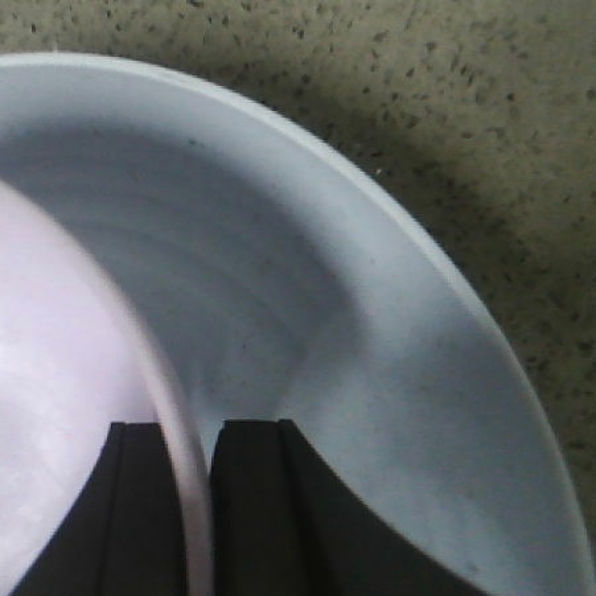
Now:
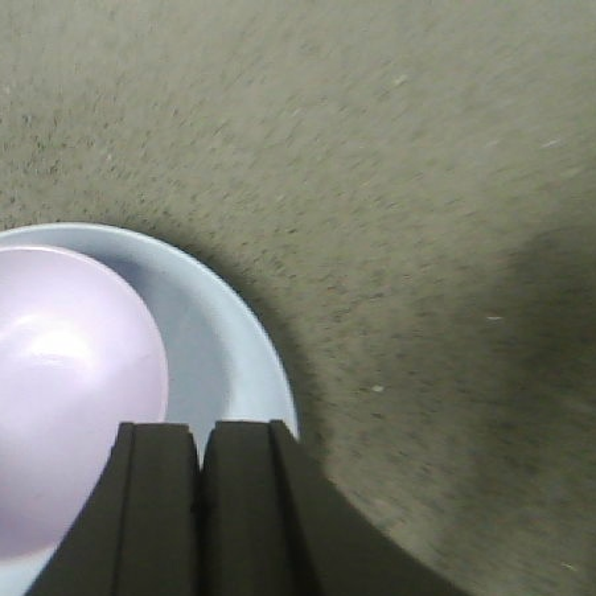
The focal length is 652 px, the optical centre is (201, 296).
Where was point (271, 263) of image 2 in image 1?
[452, 73]
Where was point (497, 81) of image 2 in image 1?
out of view
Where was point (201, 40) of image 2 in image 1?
out of view
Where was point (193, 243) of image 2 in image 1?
[263, 58]
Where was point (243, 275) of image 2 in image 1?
[385, 113]
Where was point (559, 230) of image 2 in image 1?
out of view
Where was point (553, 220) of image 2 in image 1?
out of view
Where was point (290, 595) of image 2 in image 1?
on the gripper
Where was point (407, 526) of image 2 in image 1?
out of view
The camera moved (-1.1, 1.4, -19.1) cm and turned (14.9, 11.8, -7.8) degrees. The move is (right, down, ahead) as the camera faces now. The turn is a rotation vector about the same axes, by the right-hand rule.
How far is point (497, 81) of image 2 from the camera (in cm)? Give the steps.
In image 1: out of view, so can't triangulate
Depth by eye ≈ 40.9 cm
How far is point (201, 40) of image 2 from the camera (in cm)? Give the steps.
In image 1: out of view, so can't triangulate
Depth by eye ≈ 42.8 cm
